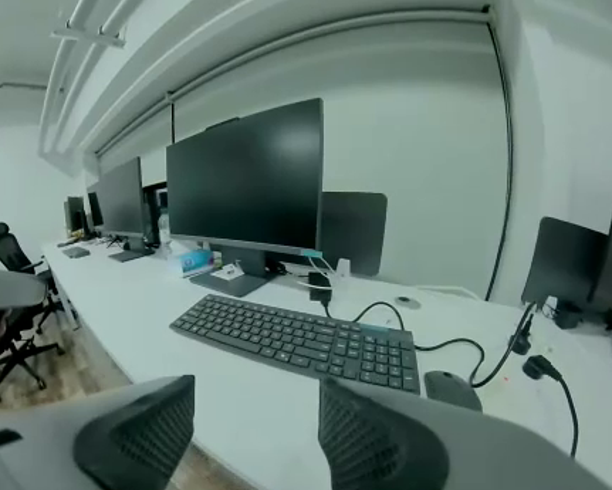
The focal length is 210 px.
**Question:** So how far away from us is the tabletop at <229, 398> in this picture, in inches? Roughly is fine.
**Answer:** I'd say 8 inches.

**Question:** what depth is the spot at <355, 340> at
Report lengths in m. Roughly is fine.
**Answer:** It's roughly 0.32 meters from the lens.

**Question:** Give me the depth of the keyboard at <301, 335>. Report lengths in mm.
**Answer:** Roughly 324 millimeters from the viewpoint.

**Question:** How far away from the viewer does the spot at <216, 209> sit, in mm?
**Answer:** Close to 539 millimeters.

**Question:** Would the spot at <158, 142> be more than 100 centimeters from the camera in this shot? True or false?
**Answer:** true

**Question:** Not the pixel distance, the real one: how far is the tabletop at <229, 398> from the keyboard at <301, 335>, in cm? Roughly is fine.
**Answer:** The distance is about 15 centimeters.

